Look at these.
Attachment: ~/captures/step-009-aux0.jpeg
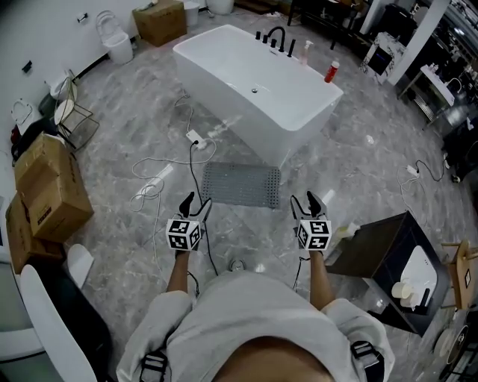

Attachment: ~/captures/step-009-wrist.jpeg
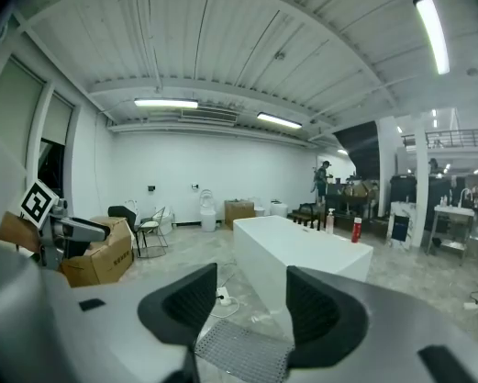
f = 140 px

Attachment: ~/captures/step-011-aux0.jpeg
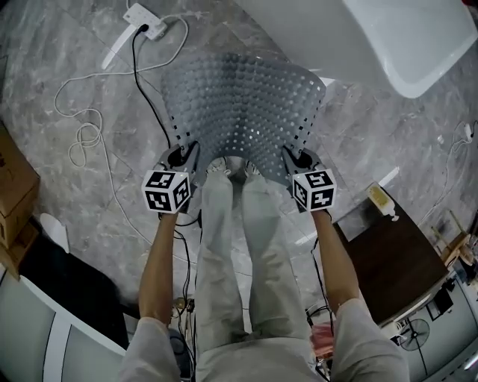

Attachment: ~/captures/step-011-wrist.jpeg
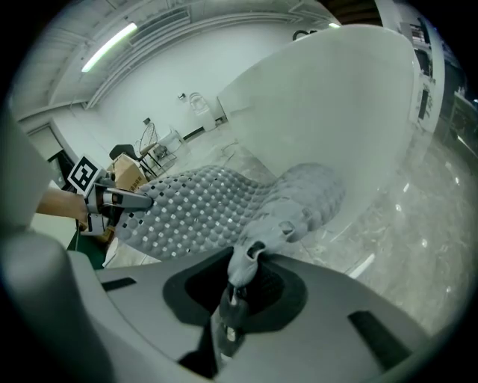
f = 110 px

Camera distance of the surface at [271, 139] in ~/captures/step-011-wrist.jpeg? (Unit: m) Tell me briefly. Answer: It's 0.49 meters away.
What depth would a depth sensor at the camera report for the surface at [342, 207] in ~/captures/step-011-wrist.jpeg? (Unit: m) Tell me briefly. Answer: Maybe 0.26 meters.
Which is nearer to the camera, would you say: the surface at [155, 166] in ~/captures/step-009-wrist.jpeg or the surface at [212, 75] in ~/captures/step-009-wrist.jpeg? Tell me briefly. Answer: The surface at [212, 75] in ~/captures/step-009-wrist.jpeg.
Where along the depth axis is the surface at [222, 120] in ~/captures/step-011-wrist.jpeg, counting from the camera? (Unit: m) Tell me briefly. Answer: 2.71 meters, roughly.
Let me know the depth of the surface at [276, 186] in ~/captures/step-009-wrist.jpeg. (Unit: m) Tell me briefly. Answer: 4.44 meters, roughly.
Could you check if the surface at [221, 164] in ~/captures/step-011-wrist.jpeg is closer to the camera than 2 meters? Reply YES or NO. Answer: YES
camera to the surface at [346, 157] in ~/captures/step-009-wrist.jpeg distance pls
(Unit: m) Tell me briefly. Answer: About 5.45 meters.
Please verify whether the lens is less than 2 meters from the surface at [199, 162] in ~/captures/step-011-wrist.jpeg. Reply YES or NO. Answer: YES
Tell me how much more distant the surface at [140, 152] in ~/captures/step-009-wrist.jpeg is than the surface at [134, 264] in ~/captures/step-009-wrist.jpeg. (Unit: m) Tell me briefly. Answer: 1.64 meters more distance.
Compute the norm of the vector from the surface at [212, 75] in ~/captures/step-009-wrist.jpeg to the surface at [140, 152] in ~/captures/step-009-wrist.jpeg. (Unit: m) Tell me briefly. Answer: Roughly 2.60 meters in a straight line.
